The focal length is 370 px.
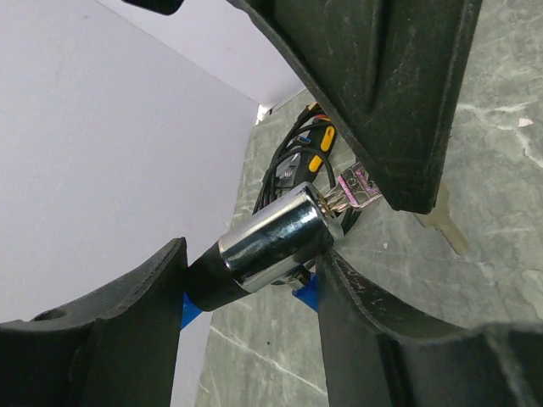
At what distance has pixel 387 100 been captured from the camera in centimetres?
11.3

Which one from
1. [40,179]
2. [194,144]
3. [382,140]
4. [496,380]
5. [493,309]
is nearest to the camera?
[496,380]

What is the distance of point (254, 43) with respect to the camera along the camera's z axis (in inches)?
21.39

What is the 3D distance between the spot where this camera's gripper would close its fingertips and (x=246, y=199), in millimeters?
393

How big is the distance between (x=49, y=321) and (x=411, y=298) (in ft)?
0.841

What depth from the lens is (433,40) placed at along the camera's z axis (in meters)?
0.102

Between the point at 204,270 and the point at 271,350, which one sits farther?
the point at 271,350

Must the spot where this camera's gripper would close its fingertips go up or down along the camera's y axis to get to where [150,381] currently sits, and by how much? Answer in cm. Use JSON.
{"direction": "down", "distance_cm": 2.9}

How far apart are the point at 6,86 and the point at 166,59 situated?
222 millimetres

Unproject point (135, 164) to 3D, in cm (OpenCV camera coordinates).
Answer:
(-18.3, -5.3, 49.2)

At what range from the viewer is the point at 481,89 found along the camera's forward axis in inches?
11.60

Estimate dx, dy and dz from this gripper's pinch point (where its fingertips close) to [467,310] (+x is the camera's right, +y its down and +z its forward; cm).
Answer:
(13.5, 5.2, 8.8)

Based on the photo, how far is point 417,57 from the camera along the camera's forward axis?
10.6 centimetres

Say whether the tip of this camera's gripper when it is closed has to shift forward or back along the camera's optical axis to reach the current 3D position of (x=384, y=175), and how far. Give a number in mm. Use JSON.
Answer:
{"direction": "back", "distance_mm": 28}

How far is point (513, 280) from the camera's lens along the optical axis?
223 millimetres

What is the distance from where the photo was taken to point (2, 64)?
42.4 cm

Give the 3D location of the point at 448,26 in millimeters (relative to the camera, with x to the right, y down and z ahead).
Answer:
(49, -49, 100)

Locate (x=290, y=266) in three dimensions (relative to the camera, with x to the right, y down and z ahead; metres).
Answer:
(0.007, 0.022, 0.129)

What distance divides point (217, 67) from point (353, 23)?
0.528m

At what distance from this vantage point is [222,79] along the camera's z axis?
61.7 cm

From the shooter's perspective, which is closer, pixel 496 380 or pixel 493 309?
pixel 496 380

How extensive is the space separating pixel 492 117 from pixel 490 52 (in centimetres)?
6.5

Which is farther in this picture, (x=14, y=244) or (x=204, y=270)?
(x=14, y=244)

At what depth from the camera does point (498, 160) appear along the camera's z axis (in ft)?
0.854

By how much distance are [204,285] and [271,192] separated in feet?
1.042

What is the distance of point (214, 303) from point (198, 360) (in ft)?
1.226

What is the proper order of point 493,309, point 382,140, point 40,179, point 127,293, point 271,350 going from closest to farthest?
point 127,293, point 382,140, point 493,309, point 271,350, point 40,179
